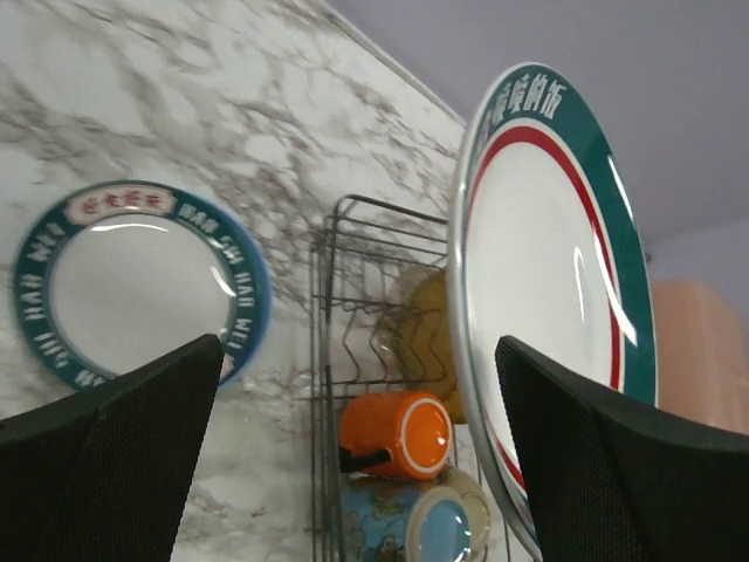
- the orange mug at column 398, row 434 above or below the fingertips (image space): Below.
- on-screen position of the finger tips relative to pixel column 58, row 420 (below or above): Above.
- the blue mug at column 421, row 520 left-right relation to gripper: Right.
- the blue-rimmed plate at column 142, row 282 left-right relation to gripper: Left.
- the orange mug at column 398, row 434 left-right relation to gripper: Right.
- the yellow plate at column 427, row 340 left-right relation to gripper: Right.
